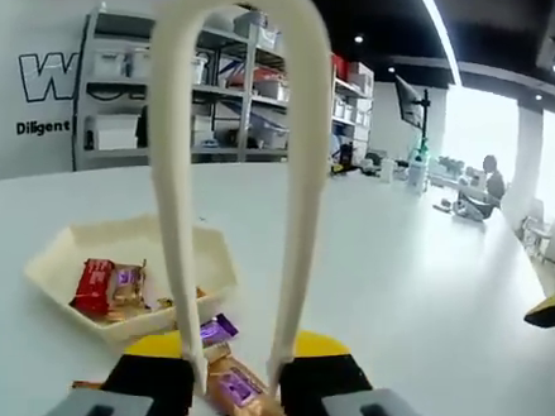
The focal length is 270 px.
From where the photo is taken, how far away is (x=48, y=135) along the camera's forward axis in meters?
1.617

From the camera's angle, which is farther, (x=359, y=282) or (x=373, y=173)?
(x=373, y=173)

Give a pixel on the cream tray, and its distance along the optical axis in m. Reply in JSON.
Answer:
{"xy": [54, 277], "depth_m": 0.184}

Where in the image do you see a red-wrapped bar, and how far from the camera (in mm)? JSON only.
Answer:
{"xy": [92, 286], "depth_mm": 178}

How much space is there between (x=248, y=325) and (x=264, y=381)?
0.062 m

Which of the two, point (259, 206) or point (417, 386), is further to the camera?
point (259, 206)

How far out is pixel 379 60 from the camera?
433.3 centimetres

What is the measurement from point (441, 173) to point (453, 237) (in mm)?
3335

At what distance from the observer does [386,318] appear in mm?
241

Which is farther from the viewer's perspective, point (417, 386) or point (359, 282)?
point (359, 282)

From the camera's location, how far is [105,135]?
1.622 m

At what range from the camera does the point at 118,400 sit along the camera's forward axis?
4.7 centimetres

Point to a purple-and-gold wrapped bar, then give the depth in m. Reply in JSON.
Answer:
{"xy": [233, 382], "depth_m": 0.136}

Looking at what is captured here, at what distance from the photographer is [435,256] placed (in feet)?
1.373

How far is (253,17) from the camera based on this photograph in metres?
2.262

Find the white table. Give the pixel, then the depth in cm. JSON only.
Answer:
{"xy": [419, 290], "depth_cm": 30.0}

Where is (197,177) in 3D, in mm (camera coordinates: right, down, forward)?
(-234, -91, 765)

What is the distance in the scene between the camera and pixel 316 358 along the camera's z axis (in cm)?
8.0

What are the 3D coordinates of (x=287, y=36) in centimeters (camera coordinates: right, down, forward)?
(0.3, -2.9, 3.9)

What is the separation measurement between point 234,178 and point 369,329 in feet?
2.185

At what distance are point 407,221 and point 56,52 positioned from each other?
2.694 m
